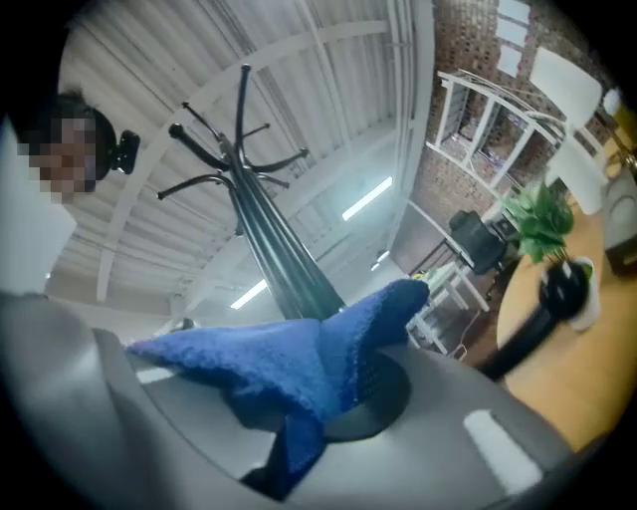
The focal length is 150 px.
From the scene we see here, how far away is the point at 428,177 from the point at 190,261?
4785 millimetres

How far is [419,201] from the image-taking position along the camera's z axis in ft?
11.02

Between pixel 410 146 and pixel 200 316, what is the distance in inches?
224.72

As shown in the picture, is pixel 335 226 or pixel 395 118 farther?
pixel 335 226

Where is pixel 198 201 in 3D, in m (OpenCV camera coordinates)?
(-1.522, -0.613, 1.511)

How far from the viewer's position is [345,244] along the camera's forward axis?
442.1 cm

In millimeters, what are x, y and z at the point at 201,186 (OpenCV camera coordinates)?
(-1407, -756, 1413)

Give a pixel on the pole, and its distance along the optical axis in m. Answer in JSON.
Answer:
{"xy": [274, 248], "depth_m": 0.156}

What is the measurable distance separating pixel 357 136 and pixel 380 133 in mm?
380

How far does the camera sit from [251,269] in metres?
3.18

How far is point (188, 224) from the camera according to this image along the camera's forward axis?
162.0 cm

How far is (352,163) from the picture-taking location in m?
2.05

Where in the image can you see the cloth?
(289, 365)

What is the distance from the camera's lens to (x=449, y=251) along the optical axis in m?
3.29

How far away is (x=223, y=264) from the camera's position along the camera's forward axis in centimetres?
219.7

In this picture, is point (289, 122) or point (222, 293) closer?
point (289, 122)

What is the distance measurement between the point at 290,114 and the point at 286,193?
3.551 feet

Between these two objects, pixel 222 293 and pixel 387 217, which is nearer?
pixel 222 293

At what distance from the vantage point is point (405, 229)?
189.05 inches
